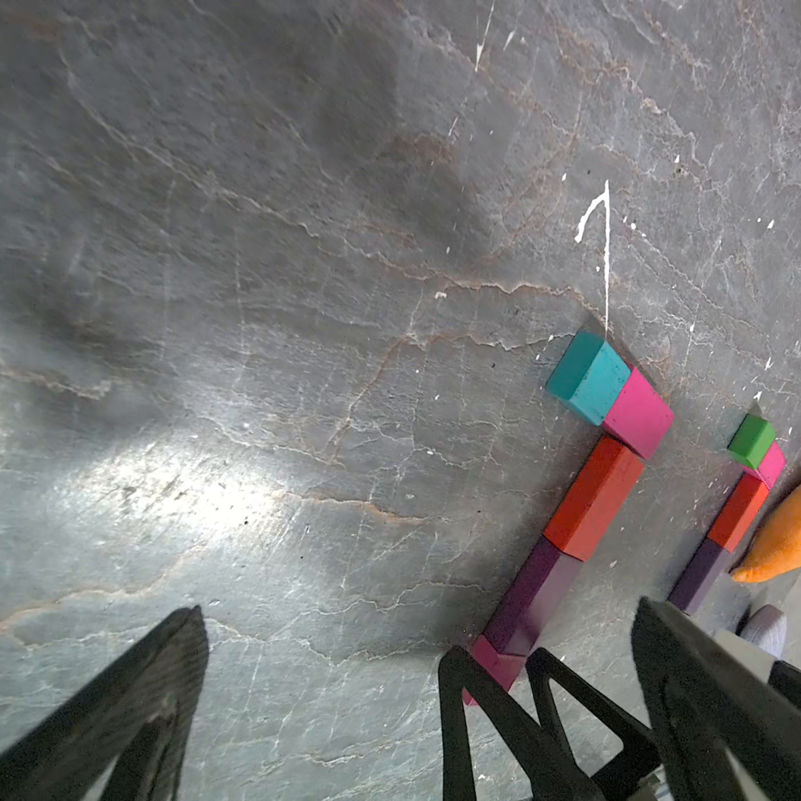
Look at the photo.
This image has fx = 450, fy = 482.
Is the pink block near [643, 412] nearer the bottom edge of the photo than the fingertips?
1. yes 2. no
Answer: 2.
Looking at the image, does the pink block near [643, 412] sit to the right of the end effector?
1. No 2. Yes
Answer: 2.
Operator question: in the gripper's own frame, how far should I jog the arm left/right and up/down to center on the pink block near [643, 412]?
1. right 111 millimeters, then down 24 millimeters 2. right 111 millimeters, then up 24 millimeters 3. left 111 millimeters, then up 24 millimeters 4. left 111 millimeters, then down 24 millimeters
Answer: 1.
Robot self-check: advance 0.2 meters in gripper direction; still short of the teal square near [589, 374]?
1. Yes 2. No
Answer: 2.
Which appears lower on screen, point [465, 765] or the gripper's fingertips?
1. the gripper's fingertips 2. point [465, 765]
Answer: 2.
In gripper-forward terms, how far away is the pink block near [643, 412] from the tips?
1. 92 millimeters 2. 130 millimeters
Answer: 2.
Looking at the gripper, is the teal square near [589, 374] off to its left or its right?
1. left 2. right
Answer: 2.
